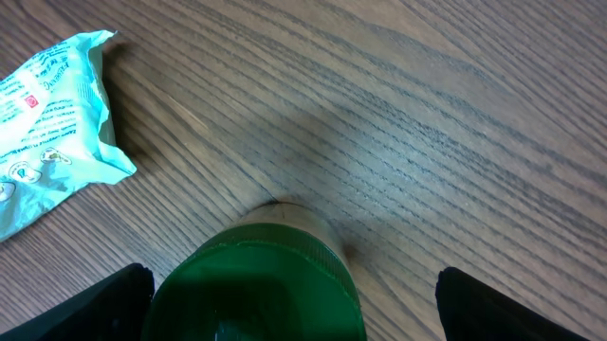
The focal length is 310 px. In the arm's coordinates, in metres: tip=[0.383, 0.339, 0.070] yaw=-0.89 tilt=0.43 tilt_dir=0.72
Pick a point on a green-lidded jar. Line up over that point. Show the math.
Green-lidded jar: at (260, 288)
Where the gripper would land: (300, 282)
Error right in the picture ~ -0.011 m
Error up in the picture ~ 0.002 m
Picture right, in the arm's axes = (cos(yaw), sin(yaw)) = (cos(-0.89), sin(-0.89)) = (0.629, -0.777)
Picture up, in the arm's axes = (-sin(yaw), cos(yaw)) = (0.777, 0.629)
Move = error right * picture right + error up * picture up = -0.011 * (0.629, -0.777) + 0.002 * (0.777, 0.629) = (-0.005, 0.010) m
Goal = tip + move = (0.383, 0.339) + (-0.005, 0.010) = (0.378, 0.349) m
Distance to move = sqrt((-0.005)**2 + 0.010**2) = 0.011 m
Already lined up (within 0.02 m)? 0.011 < 0.02, so yes
